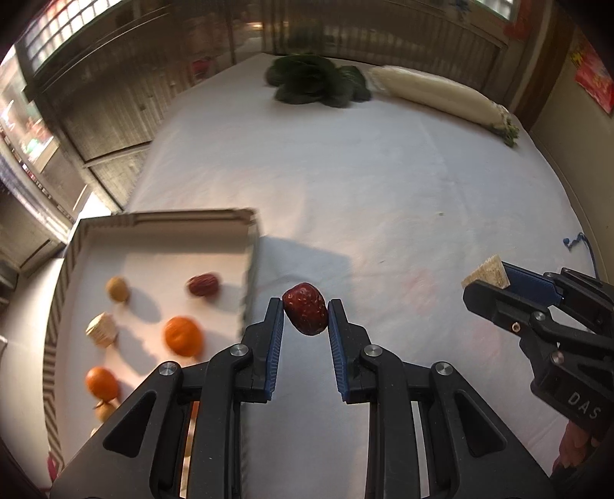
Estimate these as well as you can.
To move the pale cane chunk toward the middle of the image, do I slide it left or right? left
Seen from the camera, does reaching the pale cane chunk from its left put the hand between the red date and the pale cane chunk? yes
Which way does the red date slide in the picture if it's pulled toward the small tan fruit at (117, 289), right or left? left
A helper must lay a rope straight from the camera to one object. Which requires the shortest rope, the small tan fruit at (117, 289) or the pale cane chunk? the pale cane chunk
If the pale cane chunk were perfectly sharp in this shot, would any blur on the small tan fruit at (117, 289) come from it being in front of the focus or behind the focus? behind the focus
